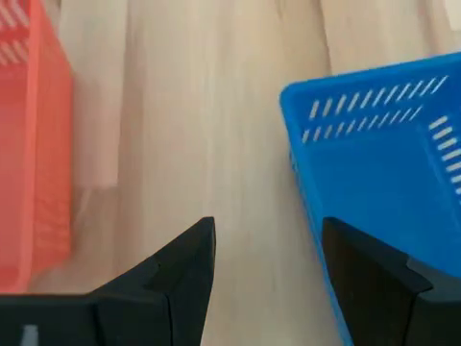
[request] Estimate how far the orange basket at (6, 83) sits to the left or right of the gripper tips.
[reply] Left by 6.5 in.
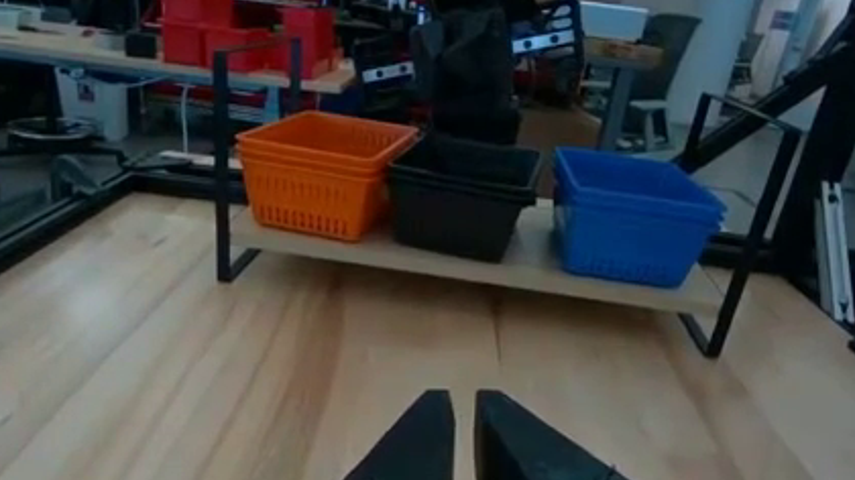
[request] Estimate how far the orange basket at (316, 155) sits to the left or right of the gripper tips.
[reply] Left by 3.3 in.
